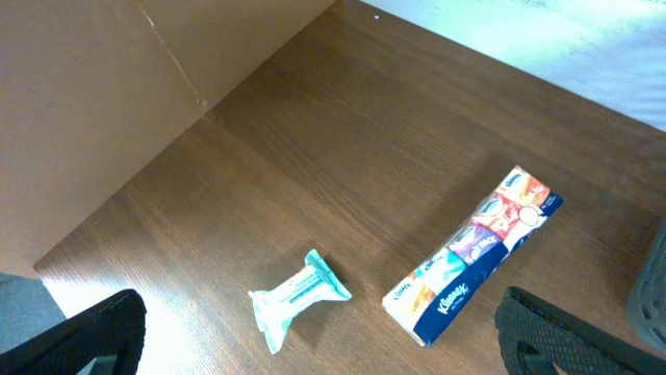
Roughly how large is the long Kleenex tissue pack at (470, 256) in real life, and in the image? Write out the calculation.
Actual size ≈ 26.6 cm
Edge pixels: (401, 326), (543, 184)
Size in pixels = √((543 − 401)² + (326 − 184)²) = 201 px
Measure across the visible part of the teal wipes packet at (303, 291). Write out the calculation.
Actual size ≈ 11.5 cm
Edge pixels: (258, 325), (331, 272)
Size in pixels = √((331 − 258)² + (325 − 272)²) = 90 px
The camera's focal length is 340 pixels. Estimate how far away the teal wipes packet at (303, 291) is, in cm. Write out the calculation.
Depth = focal length × actual size ÷ size in pixels = 340 × 11.5 ÷ 90 = 43.4 cm
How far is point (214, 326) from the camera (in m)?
0.47
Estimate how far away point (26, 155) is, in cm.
45.7
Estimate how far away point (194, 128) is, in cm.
64.2
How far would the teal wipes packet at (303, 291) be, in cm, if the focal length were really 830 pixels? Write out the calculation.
Depth = focal length × actual size ÷ size in pixels = 830 × 11.5 ÷ 90 = 106.1 cm
